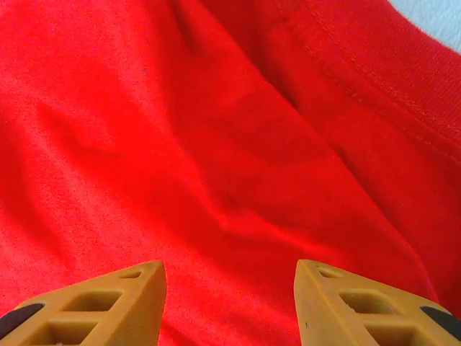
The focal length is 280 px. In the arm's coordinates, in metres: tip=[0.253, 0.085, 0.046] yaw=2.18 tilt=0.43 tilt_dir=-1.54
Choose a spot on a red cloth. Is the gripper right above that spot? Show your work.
Red cloth: pixel (227, 140)
Where the gripper would land: (256, 235)
Offset right in the image ≈ -0.013 m
Offset up in the image ≈ 0.039 m
Image right, in the arm's axes = (cos(yaw), sin(yaw)) = (cos(2.18), sin(2.18)) = (-0.572, 0.820)
Image up, in the arm's axes = (-sin(yaw), cos(yaw)) = (-0.820, -0.572)
Move = offset right × image right + offset up × image up = -0.013 × (-0.572, 0.820) + 0.039 × (-0.820, -0.572) = (-0.025, -0.033) m
Goal = tip + move = (0.253, 0.085) + (-0.025, -0.033) = (0.228, 0.052) m
Distance to move = √((-0.025)² + (-0.033)²) = 0.041 m
Lined up (within 0.02 m)? 0.041 ≥ 0.02, so no
